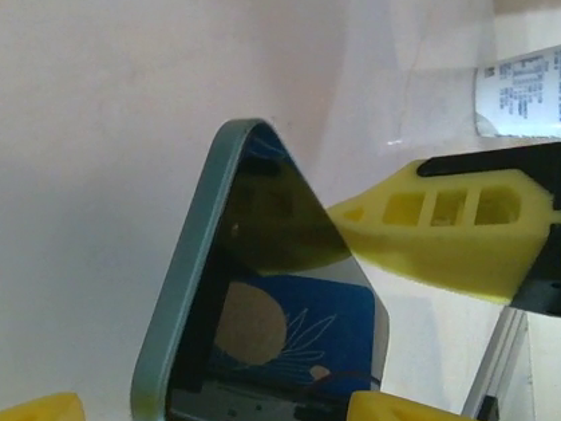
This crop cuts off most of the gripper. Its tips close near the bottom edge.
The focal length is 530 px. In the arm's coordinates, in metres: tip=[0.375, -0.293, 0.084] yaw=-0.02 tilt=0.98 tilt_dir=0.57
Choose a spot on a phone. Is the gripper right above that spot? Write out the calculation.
Phone: pixel (260, 305)
Where the gripper would land: (178, 409)
Gap right in the image: about 0.037 m
Gap up in the image: about 0.016 m
Image right, in the arm's axes = (cos(yaw), sin(yaw)) = (cos(-0.02), sin(-0.02)) = (1.000, -0.020)
Image up, in the arm's axes = (-sin(yaw), cos(yaw)) = (0.020, 1.000)
Move = gap right * image right + gap up * image up = 0.037 * (1.000, -0.020) + 0.016 * (0.020, 1.000) = (0.037, 0.015) m
Target = tip + move = (0.375, -0.293) + (0.037, 0.015) = (0.412, -0.278) m
Length of the move = sqrt(0.037^2 + 0.015^2) = 0.040 m
Lined up (within 0.02 m)? 0.040 >= 0.02, so no
